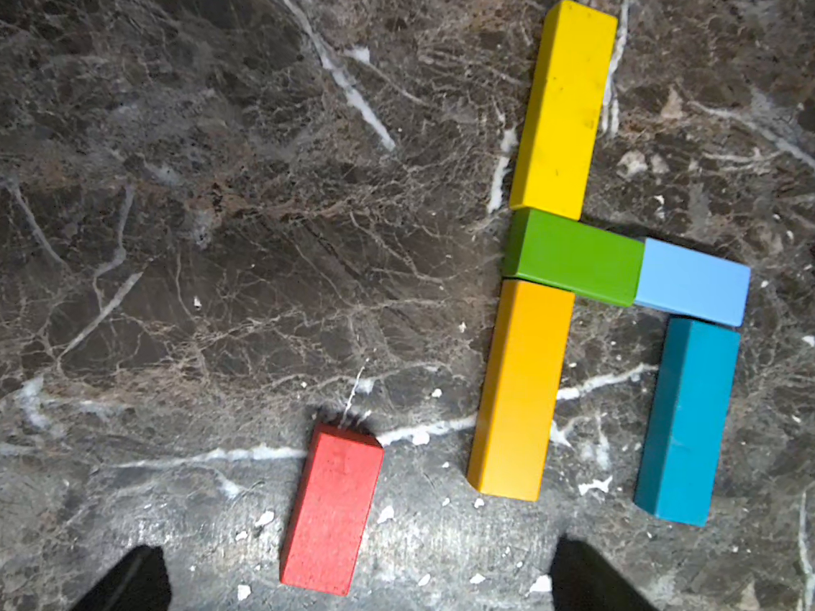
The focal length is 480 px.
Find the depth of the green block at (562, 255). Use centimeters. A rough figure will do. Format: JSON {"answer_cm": 22}
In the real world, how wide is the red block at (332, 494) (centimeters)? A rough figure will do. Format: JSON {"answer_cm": 3}
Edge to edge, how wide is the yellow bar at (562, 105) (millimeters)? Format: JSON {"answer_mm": 33}
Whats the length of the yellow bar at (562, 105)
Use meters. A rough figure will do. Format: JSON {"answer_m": 0.09}
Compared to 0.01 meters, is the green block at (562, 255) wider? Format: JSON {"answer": true}
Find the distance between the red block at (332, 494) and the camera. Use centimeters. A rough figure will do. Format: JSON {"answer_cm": 20}
